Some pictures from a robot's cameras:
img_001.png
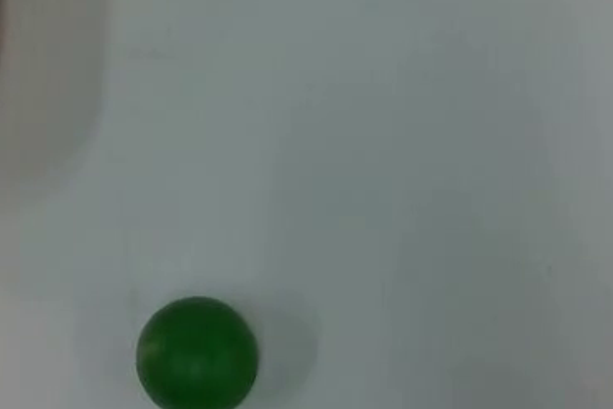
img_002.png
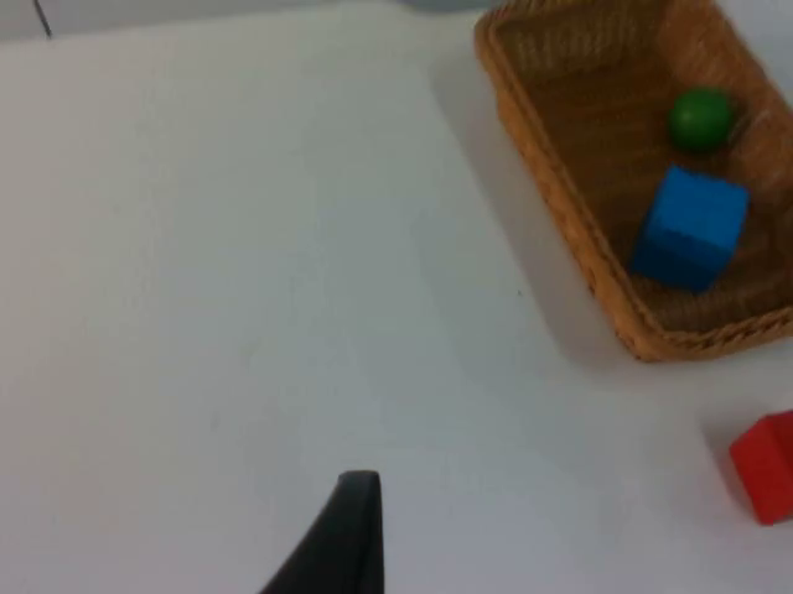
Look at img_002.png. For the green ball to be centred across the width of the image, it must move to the left.
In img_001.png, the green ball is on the left.
